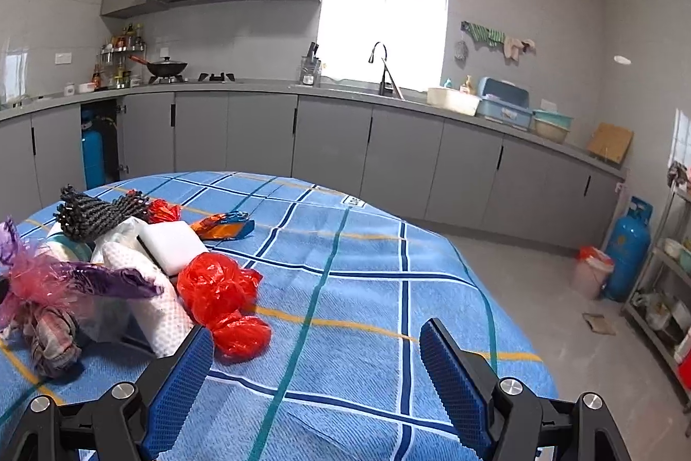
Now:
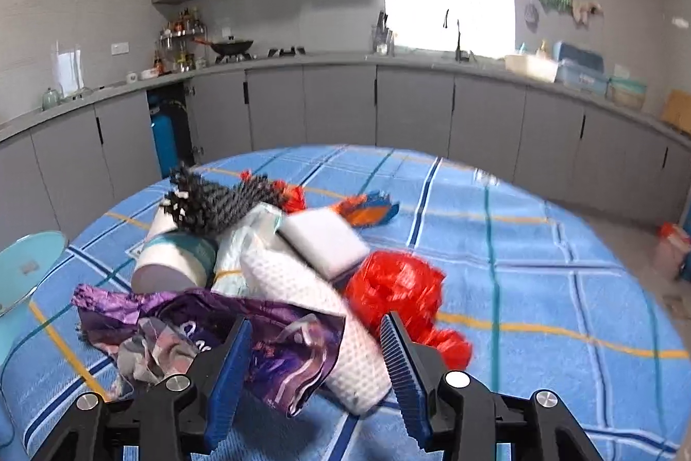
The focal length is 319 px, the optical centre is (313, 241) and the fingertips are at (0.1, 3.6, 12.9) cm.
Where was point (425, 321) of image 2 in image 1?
[228, 307]
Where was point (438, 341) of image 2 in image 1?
[238, 323]
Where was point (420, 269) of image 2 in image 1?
[227, 266]
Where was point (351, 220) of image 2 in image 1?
[211, 234]
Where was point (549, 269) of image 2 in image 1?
[382, 277]
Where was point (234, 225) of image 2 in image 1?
[107, 233]
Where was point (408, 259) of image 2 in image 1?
[223, 258]
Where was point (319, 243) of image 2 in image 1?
[164, 246]
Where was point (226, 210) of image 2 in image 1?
[97, 222]
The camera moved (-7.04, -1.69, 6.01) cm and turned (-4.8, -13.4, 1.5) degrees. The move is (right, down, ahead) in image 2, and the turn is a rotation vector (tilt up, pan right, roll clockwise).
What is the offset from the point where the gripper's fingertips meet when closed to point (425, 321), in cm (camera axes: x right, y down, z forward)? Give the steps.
Same point in image 1: (228, 307)
Lens distortion: too large to triangulate
Depth ≈ 16.3 cm
Right of the camera ≈ 6.2 cm
Down from the camera ≈ 4.3 cm
Offset = (right, down, depth) - fingertips = (6.2, 4.3, 16.3) - (0.1, 3.6, 12.9) = (6.1, 0.7, 3.4) cm
If I closed now, would that point be between the fingertips? no
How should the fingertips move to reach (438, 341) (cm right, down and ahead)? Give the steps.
Same point in image 1: (238, 323)
Lens distortion: too large to triangulate
Depth ≈ 16.1 cm
Right of the camera ≈ 6.9 cm
Down from the camera ≈ 5.5 cm
Offset = (right, down, depth) - fingertips = (6.9, 5.5, 16.1) - (0.1, 3.6, 12.9) = (6.8, 1.9, 3.2) cm
If I closed now, would that point be between the fingertips? no
